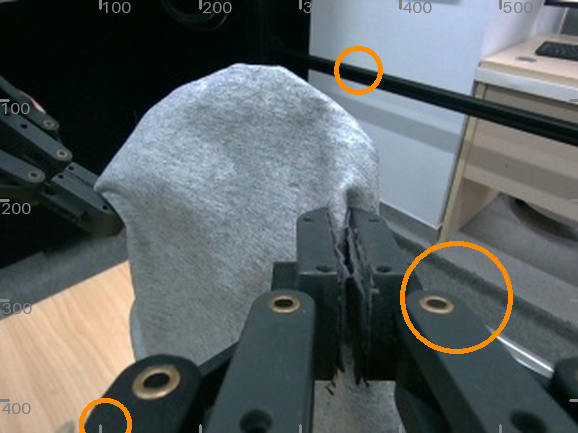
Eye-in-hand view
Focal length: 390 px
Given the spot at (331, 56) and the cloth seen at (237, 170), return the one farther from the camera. the spot at (331, 56)
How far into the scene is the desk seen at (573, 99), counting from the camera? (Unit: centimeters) 103.0 centimetres
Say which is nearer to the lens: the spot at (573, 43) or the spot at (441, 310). the spot at (441, 310)
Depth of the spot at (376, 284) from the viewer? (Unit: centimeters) 7.5 centimetres
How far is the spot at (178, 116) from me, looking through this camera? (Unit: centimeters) 17.9 centimetres
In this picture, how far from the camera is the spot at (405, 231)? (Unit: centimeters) 166.0 centimetres
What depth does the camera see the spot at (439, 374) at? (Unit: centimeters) 5.5 centimetres
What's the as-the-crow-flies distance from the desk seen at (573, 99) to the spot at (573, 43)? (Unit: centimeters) 45.7 centimetres
